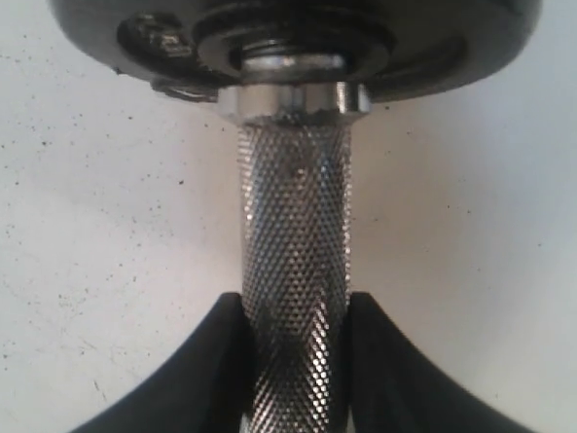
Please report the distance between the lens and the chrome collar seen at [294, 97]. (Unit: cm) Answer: Approximately 8.2cm.
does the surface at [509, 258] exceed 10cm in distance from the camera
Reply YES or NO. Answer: YES
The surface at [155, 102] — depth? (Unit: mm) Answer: Its depth is about 144mm.
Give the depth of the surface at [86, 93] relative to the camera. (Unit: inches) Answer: 5.6in.
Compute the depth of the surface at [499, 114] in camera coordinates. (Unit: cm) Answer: About 15.1cm from the camera.
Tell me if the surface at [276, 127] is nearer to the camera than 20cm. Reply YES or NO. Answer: YES
